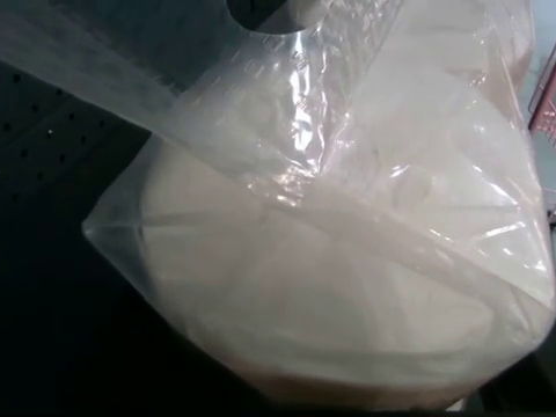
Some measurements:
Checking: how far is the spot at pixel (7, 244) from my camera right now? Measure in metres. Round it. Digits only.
0.27
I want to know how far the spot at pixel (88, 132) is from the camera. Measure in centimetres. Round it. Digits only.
33
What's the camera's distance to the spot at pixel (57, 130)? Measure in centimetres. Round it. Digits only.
31
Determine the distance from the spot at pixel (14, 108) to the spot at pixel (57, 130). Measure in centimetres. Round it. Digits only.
4
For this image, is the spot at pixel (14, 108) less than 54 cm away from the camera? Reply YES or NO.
YES
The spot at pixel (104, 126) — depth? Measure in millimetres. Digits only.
346
